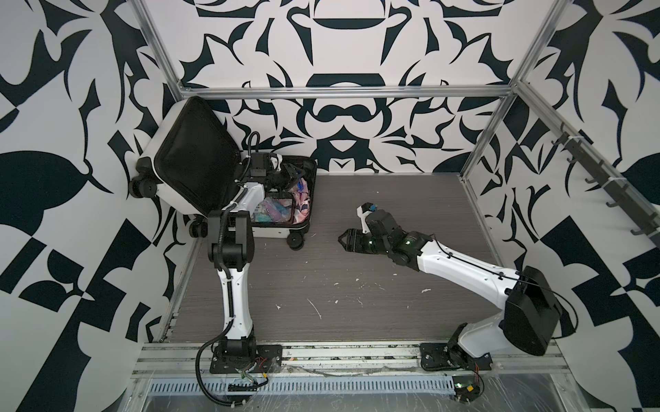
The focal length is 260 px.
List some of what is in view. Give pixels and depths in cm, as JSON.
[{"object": "small green circuit board", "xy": [466, 388], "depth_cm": 71.4}, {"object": "aluminium frame rail", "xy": [497, 91], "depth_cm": 97.1}]
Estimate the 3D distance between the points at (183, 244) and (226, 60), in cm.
68.8
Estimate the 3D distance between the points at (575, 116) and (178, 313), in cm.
133.4
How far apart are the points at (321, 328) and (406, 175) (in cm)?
79.3
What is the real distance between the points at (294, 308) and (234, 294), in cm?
28.6
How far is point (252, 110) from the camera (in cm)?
103.3
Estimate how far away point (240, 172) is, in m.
1.124
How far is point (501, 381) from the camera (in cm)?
71.5
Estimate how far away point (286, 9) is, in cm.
77.5
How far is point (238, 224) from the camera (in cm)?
60.1
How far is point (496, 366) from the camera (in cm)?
73.2
